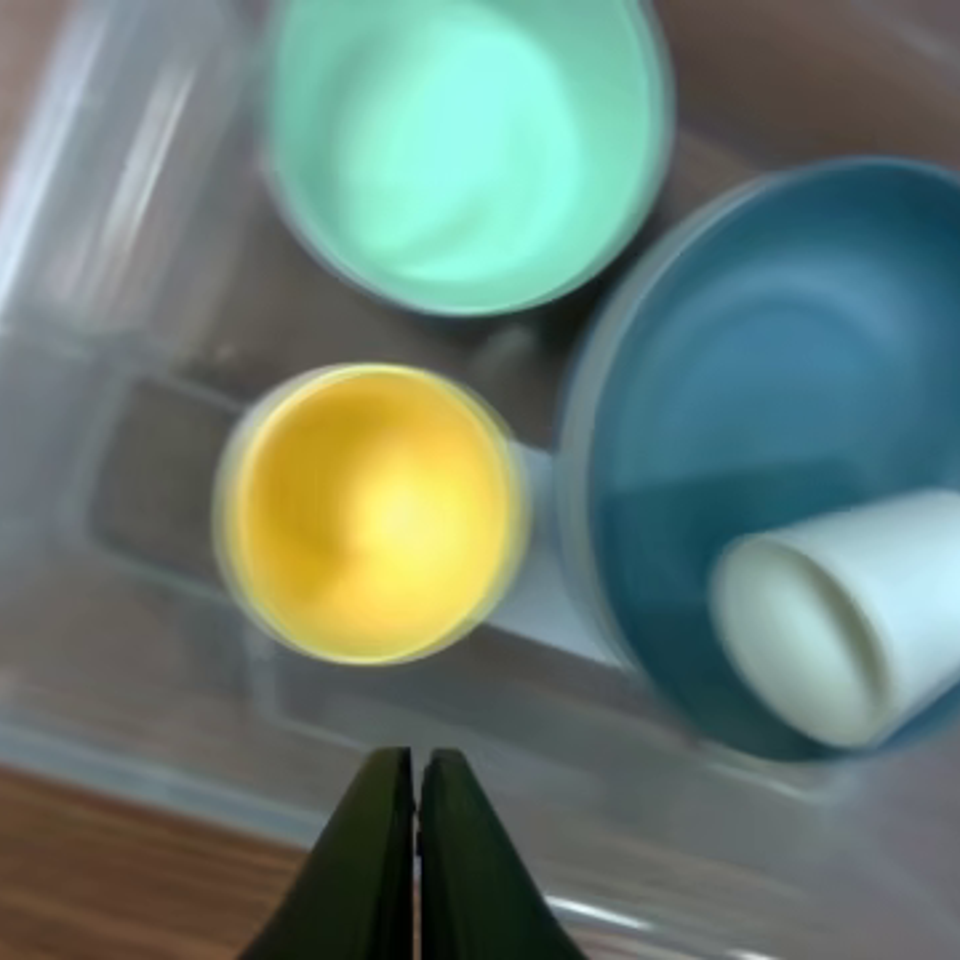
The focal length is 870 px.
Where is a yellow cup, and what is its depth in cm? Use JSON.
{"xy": [374, 508], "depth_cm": 28.6}
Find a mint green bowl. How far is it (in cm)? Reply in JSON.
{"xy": [468, 110], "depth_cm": 29.5}
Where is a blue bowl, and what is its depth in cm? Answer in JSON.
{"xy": [836, 364], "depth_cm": 32.9}
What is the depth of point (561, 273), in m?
0.275
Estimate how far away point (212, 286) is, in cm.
31.1
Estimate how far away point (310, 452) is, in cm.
26.5
